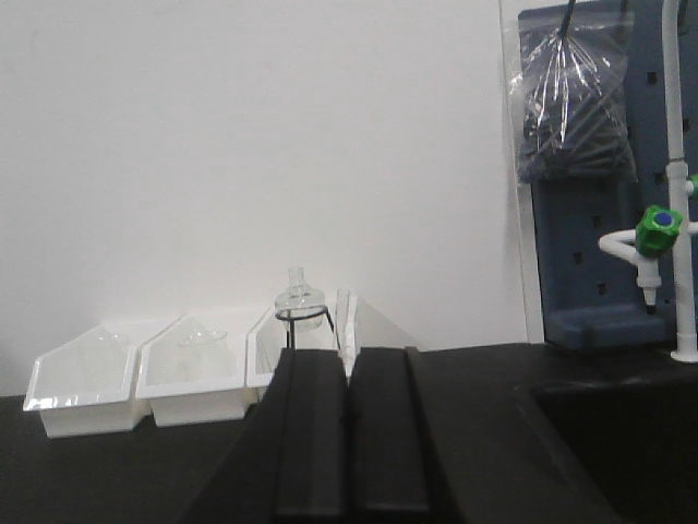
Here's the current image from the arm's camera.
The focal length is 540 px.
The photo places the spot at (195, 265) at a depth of 0.960 m.
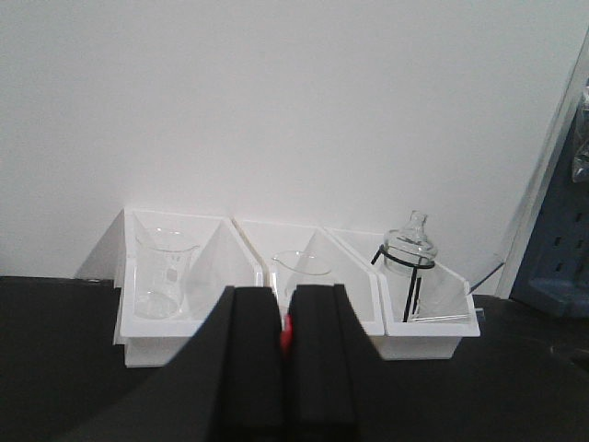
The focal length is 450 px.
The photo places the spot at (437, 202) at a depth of 0.835 m.
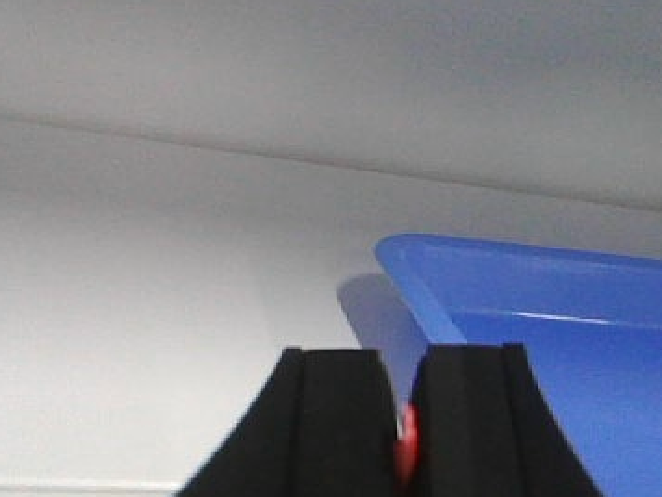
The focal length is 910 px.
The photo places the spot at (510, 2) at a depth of 0.606 m.
